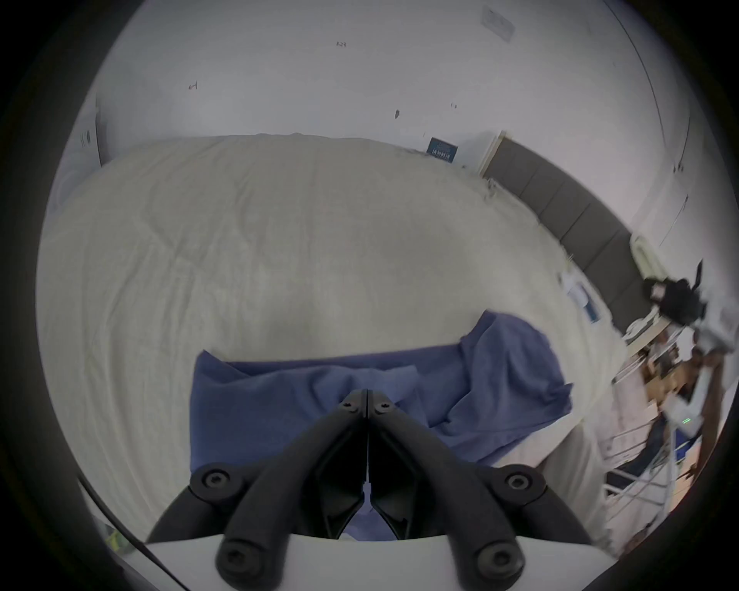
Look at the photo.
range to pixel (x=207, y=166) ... 39cm
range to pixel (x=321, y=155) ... 56cm
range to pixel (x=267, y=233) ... 29cm
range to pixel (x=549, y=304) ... 41cm
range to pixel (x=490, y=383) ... 21cm
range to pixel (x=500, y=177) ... 91cm
